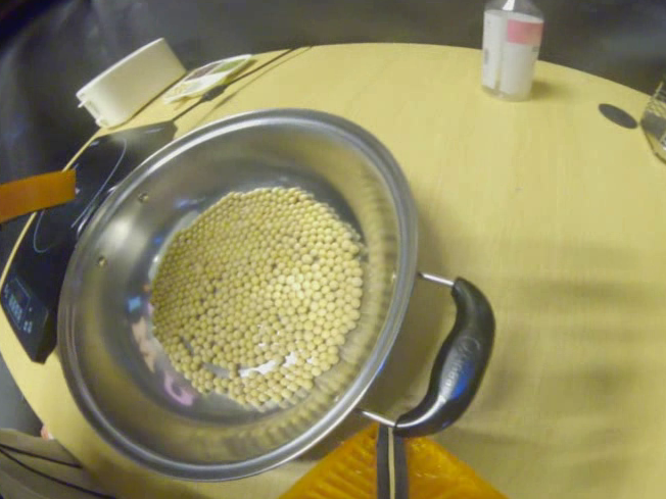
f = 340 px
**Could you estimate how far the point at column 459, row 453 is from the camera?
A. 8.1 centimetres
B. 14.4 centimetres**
B.

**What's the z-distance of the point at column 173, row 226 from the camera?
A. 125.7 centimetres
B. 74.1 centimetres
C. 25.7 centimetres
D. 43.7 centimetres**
C.

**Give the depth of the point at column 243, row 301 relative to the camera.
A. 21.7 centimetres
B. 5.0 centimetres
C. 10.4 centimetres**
A.

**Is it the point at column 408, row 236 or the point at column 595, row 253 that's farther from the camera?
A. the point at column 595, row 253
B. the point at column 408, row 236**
A.

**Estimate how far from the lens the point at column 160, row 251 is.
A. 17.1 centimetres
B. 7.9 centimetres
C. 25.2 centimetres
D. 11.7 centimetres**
C.

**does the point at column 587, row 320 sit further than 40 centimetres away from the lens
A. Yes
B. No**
B.

